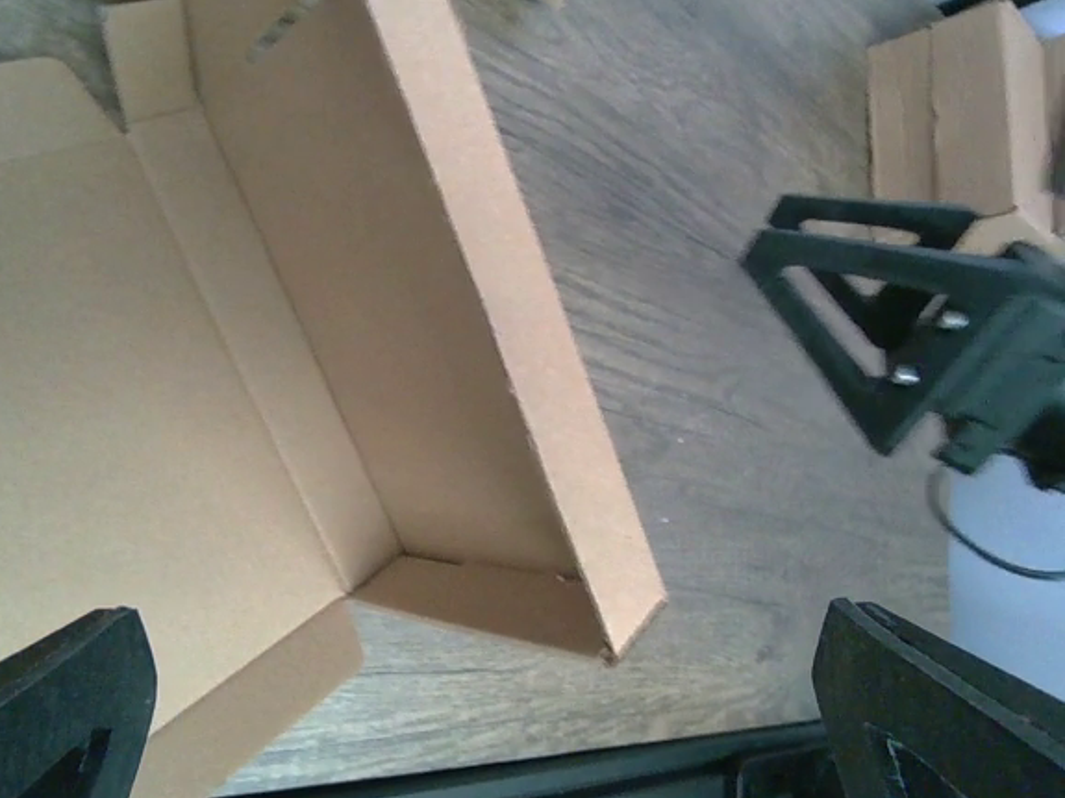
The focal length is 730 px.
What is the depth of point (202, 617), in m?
0.259
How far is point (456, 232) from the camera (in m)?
0.169
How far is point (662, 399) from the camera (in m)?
0.430
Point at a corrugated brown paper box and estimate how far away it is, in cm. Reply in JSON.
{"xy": [236, 367], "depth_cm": 27.4}
